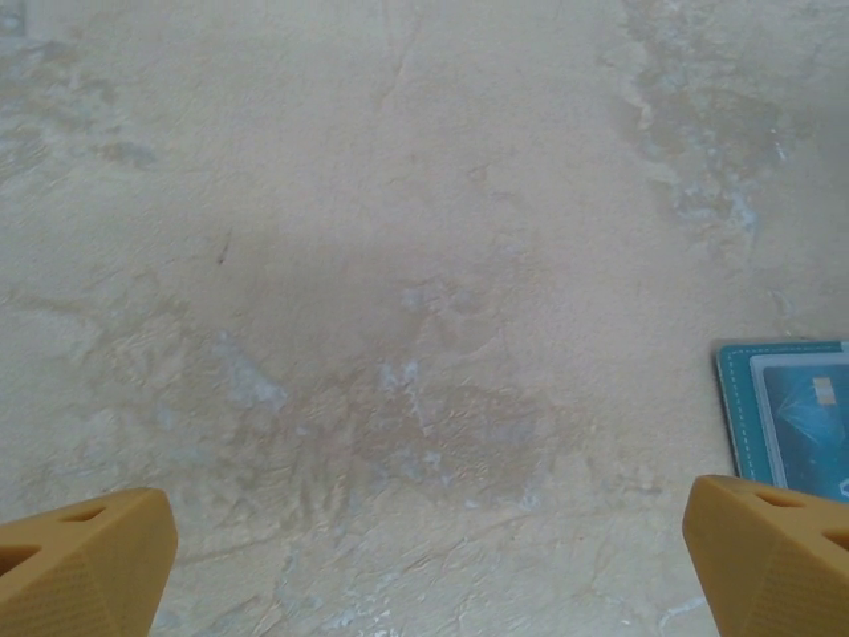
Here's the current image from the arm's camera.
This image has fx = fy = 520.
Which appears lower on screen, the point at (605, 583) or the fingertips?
The point at (605, 583)
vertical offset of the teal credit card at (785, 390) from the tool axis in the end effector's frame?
Down: 4.4 centimetres
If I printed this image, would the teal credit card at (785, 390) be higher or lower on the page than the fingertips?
Higher
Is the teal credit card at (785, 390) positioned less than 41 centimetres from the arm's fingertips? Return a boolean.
True
